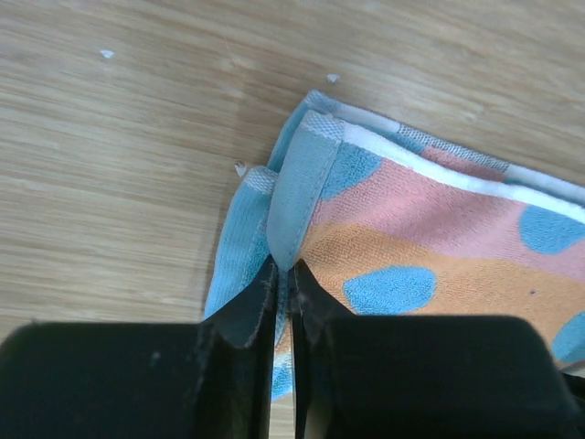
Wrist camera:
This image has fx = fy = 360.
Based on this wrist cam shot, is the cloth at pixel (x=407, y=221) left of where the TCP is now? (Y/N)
N
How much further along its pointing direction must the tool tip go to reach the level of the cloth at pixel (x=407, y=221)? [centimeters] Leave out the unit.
2.2
